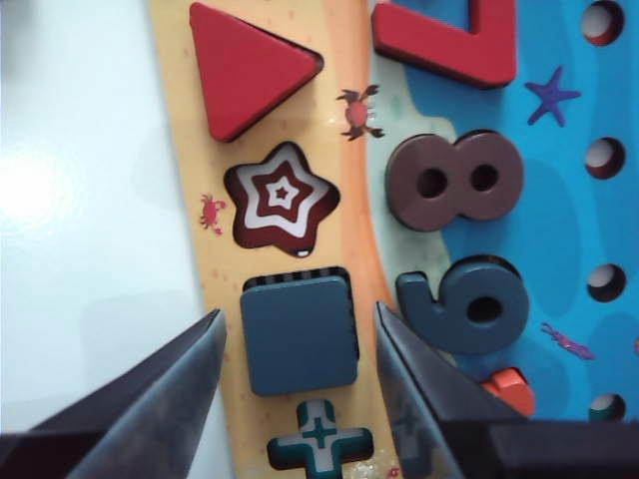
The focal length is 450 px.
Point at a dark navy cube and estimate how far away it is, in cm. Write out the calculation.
Location: (301, 334)
Opposite edges: (292, 272), (307, 390)
Size in the image = sqrt((307 - 292)^2 + (390 - 272)^2) = 119 px
Physical size: about 3.7 cm
Depth = focal length * physical size / size in the image = 450 * 3.7 / 119 = 14.0 cm
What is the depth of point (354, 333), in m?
0.143
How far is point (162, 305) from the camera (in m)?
0.141
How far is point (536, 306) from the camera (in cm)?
14.5
